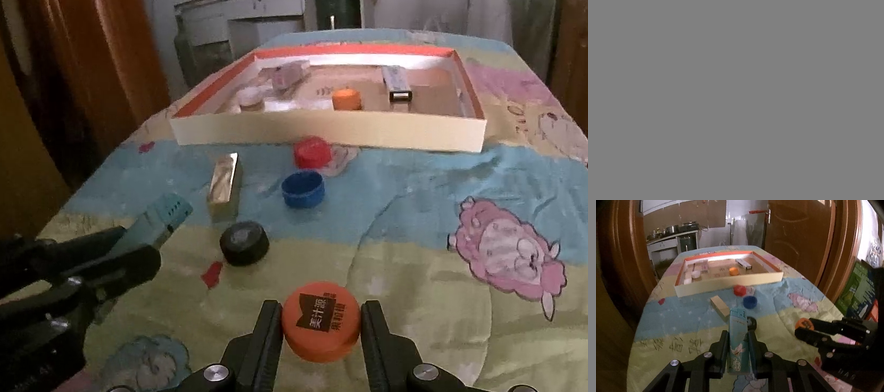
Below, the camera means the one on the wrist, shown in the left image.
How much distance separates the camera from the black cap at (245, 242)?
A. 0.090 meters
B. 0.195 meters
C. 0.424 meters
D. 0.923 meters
B
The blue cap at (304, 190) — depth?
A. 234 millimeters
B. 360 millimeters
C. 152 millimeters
A
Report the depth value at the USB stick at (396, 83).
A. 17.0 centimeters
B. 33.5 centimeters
B
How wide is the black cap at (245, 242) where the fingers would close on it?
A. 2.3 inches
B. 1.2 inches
B
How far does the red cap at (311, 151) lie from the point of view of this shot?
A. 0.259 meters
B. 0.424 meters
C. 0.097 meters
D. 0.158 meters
A
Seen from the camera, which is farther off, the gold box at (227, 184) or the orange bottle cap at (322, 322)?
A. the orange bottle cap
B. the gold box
B
